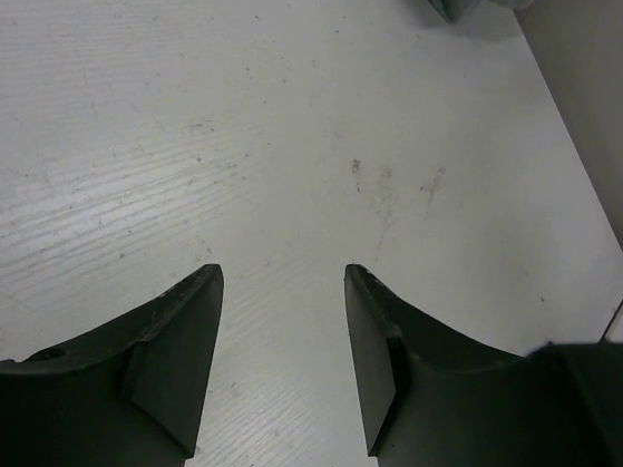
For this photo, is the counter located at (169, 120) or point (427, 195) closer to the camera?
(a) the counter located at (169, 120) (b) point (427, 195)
a
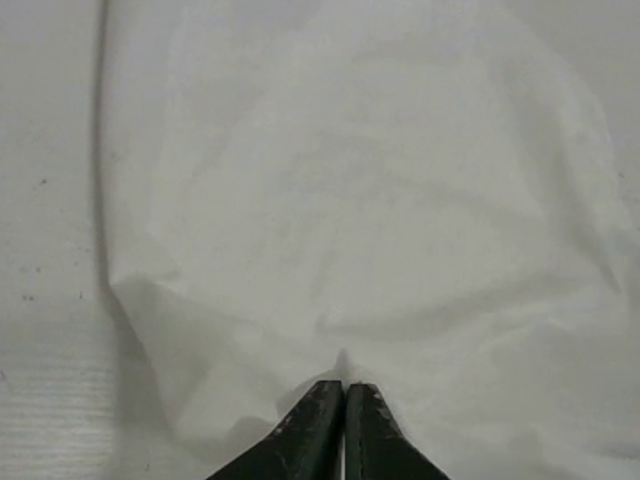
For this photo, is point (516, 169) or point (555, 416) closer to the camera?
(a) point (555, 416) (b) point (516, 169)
a
